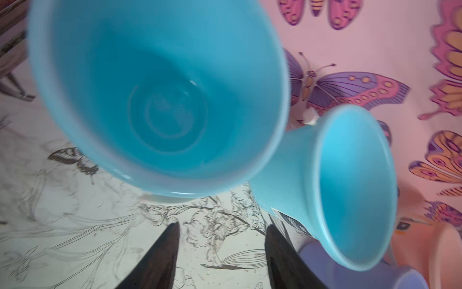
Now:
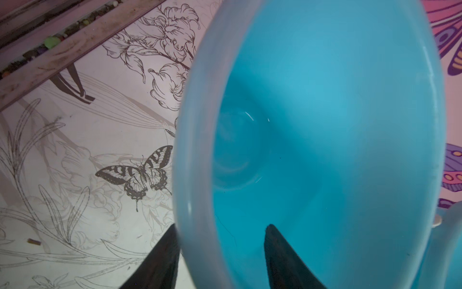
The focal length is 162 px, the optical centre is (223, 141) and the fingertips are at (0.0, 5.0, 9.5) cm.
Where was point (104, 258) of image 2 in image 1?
[70, 229]
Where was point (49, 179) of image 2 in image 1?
[5, 168]
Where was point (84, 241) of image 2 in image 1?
[48, 216]
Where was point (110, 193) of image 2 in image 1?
[64, 172]
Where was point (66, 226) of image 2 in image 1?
[28, 205]
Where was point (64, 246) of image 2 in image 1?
[30, 223]
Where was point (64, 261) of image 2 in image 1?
[31, 236]
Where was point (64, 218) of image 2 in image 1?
[25, 199]
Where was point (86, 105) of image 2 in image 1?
[28, 103]
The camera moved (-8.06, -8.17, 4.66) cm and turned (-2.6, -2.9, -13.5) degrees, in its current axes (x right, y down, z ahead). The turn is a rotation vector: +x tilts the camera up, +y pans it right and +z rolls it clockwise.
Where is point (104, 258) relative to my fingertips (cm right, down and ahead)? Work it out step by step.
Same point in image 1: (70, 229)
Lens distortion: small
Corrected for the turn = (70, 229) rotated by (2.6, 2.9, 13.5) degrees = (73, 182)
Disparity in y = 182 - 258 = -76 px
Pixels from centre = 182 - 141 = 41 px
Depth = (focal length · move down - pixels from centre · move ahead) / disparity = (162 · (-8.17) - 41 · 4.66) / (-76) = (-1323.54 - 191.06) / (-76) = -1514.6 / (-76) = 19.9 cm
Right of the camera ≈ -14.5 cm
Down from the camera ≈ 13.5 cm
Offset = (right, down, depth) - fingertips = (-14.5, 13.5, 19.9) - (0.0, 5.0, 9.5) = (-14.5, 8.5, 10.4) cm
Would the fingertips close on that exact spot? no
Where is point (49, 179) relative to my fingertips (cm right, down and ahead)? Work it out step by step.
Same point in image 1: (5, 168)
Lens distortion: small
Corrected for the turn = (5, 168) rotated by (2.6, 2.9, 13.5) degrees = (27, 112)
Disparity in y = 112 - 179 = -67 px
Pixels from centre = 112 - 141 = -29 px
Depth = (focal length · move down - pixels from centre · move ahead) / disparity = (162 · (-8.17) - (-29) · 4.66) / (-67) = (-1323.54 - (-135.14)) / (-67) = -1188.4 / (-67) = 17.7 cm
Right of the camera ≈ -19.0 cm
Down from the camera ≈ 3.9 cm
Offset = (right, down, depth) - fingertips = (-19.0, 3.9, 17.7) - (0.0, 5.0, 9.5) = (-19.0, -1.1, 8.2) cm
Would the fingertips close on that exact spot? no
